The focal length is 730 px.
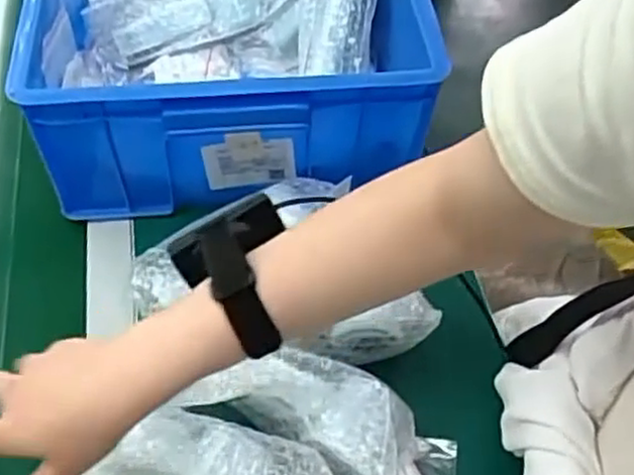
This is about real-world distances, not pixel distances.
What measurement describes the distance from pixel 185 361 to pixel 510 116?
8.33 inches

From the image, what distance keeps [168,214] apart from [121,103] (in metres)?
0.15

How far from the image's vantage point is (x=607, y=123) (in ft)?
0.88

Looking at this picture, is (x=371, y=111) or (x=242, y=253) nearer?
(x=242, y=253)

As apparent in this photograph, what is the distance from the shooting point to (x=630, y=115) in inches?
9.88

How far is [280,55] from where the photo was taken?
736 mm

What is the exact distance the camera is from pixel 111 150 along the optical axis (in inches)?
23.71

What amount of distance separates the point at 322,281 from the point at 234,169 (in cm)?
27.8

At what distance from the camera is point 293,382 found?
534mm

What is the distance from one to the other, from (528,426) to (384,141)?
28.8 centimetres

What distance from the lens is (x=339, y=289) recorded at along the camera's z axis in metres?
0.40

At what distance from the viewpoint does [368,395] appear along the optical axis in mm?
515

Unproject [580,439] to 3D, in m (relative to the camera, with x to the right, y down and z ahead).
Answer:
(0.148, 0.112, 0.422)

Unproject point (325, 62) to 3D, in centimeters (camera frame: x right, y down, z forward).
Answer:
(0.8, -16.7, 68.0)

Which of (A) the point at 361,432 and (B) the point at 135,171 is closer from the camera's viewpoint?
(A) the point at 361,432

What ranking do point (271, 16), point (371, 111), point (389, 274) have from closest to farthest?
point (389, 274)
point (371, 111)
point (271, 16)

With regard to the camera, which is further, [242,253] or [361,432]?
[361,432]

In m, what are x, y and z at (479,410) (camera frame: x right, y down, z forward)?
(0.121, 0.129, 0.562)

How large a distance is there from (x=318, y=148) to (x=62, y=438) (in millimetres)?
329

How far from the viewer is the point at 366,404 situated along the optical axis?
1.672 ft

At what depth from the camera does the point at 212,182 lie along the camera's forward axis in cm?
66.3

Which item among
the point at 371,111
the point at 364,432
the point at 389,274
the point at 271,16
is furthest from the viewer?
the point at 271,16

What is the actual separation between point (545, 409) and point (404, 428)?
0.14m
